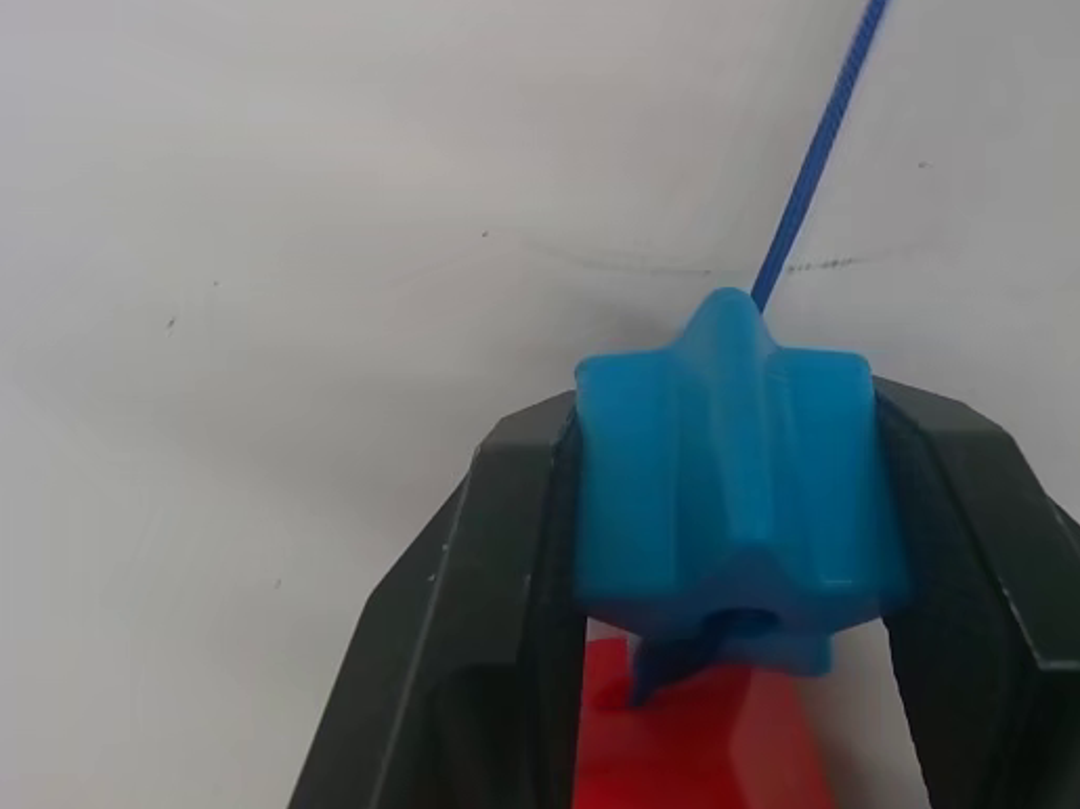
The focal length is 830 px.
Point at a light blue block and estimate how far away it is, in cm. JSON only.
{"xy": [735, 483], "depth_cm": 7.2}
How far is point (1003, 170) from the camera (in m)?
0.114
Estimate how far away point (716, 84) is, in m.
0.120
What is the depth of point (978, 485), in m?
0.069
